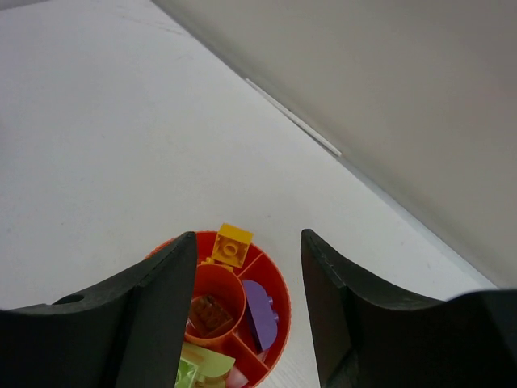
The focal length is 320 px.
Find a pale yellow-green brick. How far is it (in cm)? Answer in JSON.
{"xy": [202, 367], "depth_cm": 24.7}
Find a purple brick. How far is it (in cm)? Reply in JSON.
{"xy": [259, 302], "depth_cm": 29.0}
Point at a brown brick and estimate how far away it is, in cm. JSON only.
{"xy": [209, 314], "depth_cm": 31.0}
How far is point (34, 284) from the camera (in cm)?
35.4
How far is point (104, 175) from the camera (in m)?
0.444
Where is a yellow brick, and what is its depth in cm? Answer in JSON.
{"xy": [233, 245], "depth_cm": 30.0}
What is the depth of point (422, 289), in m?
0.424
